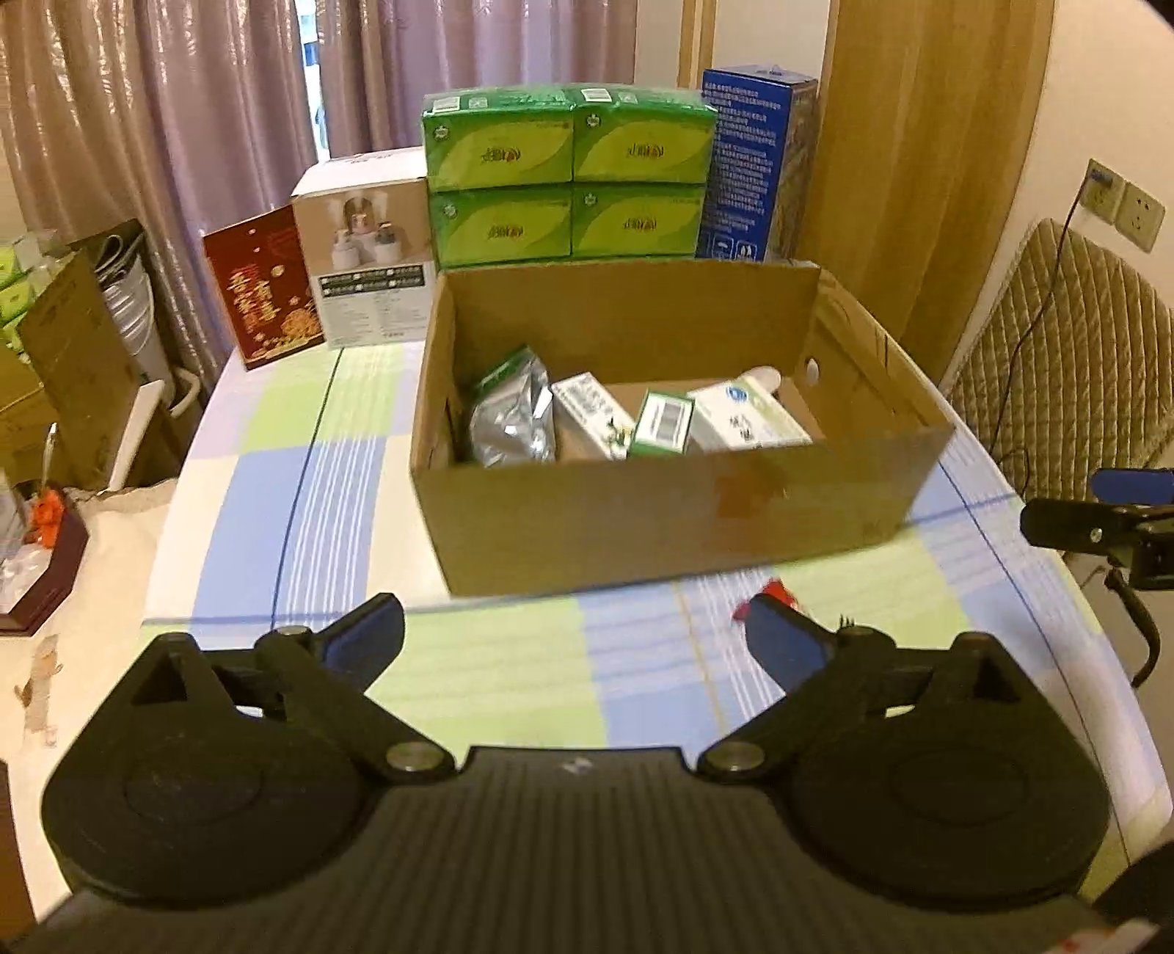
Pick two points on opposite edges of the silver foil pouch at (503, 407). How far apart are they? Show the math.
Physical size ≈ 6.3 cm
Edge pixels: (472, 409), (552, 404)
Size in the image = √((552 - 472)² + (409 - 404)²) = 80 px
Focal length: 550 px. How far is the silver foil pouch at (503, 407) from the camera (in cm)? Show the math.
Depth = focal length · physical size / size in the image = 550 · 6.3 / 80 = 43.3 cm
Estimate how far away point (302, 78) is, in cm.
96.5
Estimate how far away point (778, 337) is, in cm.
49.0
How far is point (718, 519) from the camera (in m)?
0.32
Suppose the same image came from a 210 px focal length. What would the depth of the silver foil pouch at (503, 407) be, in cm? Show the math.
Depth = focal length · physical size / size in the image = 210 · 6.3 / 80 = 16.5 cm
